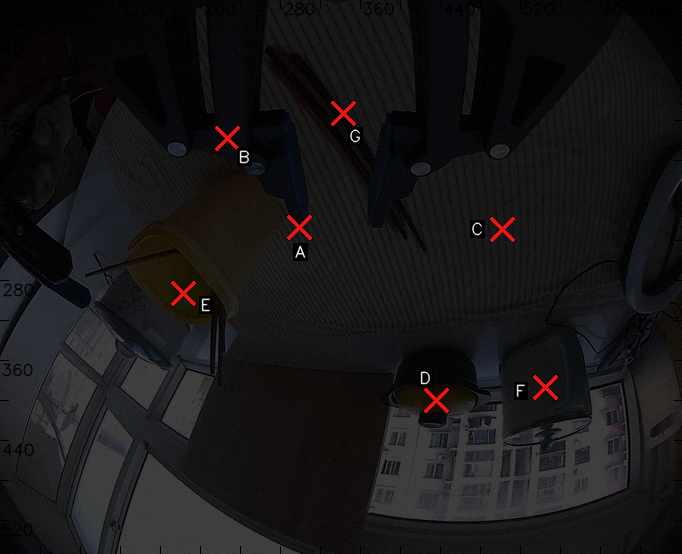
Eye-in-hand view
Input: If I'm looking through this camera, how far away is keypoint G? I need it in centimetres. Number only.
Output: 20.1
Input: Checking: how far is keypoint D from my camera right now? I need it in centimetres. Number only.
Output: 37.1
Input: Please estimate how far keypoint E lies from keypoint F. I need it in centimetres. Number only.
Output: 49.9
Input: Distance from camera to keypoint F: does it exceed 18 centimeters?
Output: yes
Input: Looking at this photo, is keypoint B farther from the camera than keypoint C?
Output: no
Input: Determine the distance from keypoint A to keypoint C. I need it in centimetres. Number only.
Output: 23.6
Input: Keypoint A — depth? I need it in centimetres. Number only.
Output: 31.3
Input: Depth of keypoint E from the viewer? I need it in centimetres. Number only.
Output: 27.7
